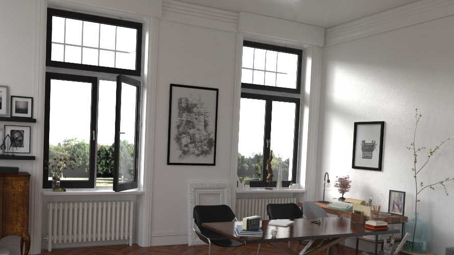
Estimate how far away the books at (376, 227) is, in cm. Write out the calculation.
Edges: (365, 226), (387, 228)
True size ≈ 28.0 cm
Size in the image = √((387 − 365)² + (228 − 226)²) = 22 px
Focal length ≈ 450 px
Depth = focal length × true size ÷ size in the image = 450 × 28.0 ÷ 22 = 572.7 cm
